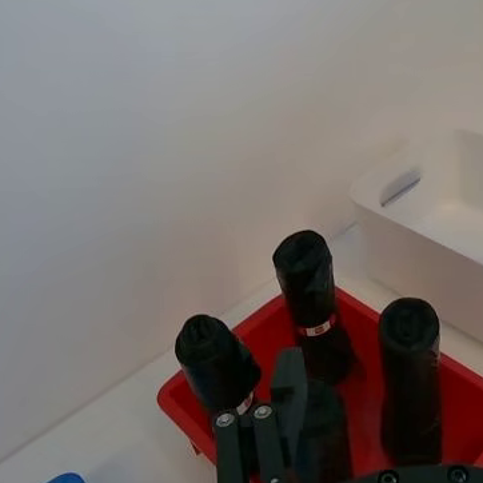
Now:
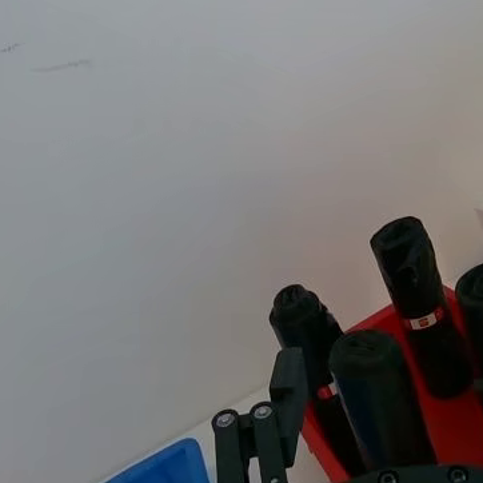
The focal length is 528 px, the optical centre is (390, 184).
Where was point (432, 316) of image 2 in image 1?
[327, 324]
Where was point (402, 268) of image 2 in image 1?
[309, 290]
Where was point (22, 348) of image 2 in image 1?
out of view
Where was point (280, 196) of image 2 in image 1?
[150, 188]
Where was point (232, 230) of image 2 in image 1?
[94, 228]
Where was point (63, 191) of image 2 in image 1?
out of view
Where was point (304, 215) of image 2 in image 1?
[175, 206]
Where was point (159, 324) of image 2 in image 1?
[1, 340]
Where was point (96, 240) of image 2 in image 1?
out of view
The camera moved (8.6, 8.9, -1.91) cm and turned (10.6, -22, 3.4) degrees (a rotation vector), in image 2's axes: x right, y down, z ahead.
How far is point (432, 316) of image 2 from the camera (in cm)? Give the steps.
Match in image 1: (327, 324)
Lens distortion: small
Without the rotation = (327, 324) rotated by (-10.6, 22, -3.4) degrees = (550, 441)
Parallax in y = 441 - 316 = 125 px
Pixels from centre = 441 - 184 = 257 px
Depth = (focal length · move down - pixels from centre · move ahead) / parallax = (528 · 8.9 - 257 · (-1.91)) / 125 = (4699.2 - (-490.87)) / 125 = 5190.07 / 125 = 41.5 cm
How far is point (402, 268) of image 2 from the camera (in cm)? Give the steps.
Match in image 1: (309, 290)
Lens distortion: small
Without the rotation = (309, 290) rotated by (-10.6, 22, -3.4) degrees = (527, 400)
Parallax in y = 400 - 268 = 132 px
Pixels from centre = 400 - 184 = 216 px
Depth = (focal length · move down - pixels from centre · move ahead) / parallax = (528 · 8.9 - 216 · (-1.91)) / 132 = (4699.2 - (-412.56)) / 132 = 5111.76 / 132 = 38.7 cm
